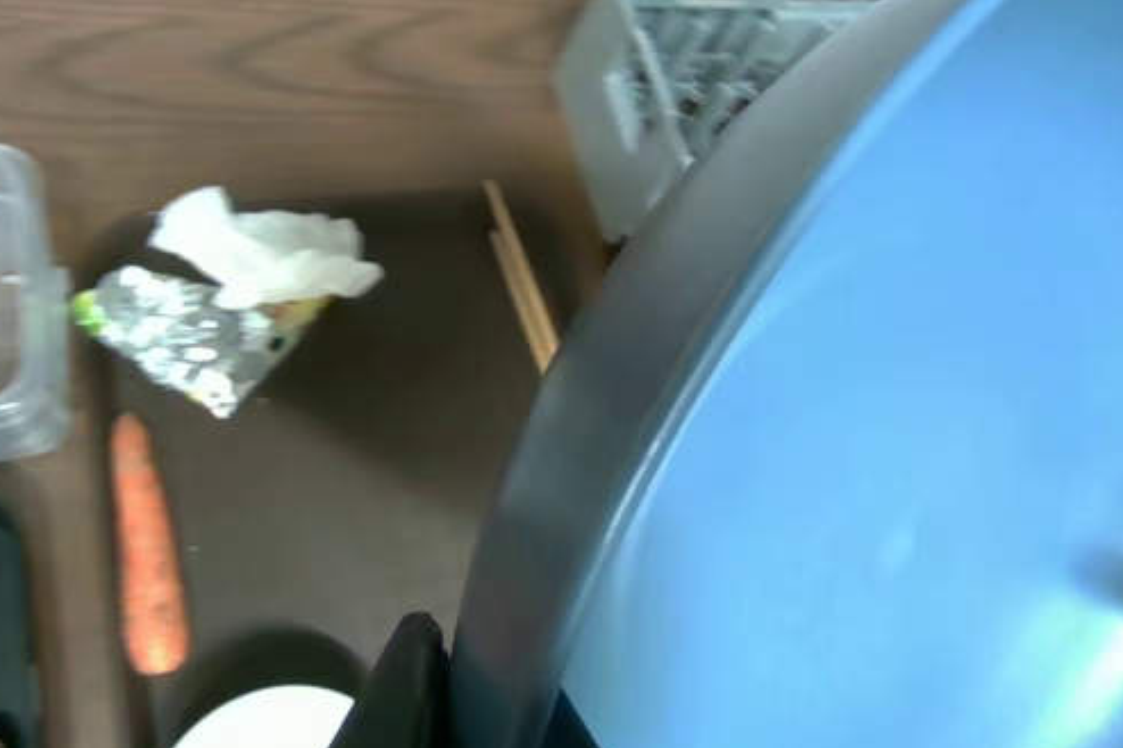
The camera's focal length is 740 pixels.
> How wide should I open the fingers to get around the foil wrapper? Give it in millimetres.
61 millimetres
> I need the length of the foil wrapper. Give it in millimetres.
107 millimetres
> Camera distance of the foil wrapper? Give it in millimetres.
408 millimetres
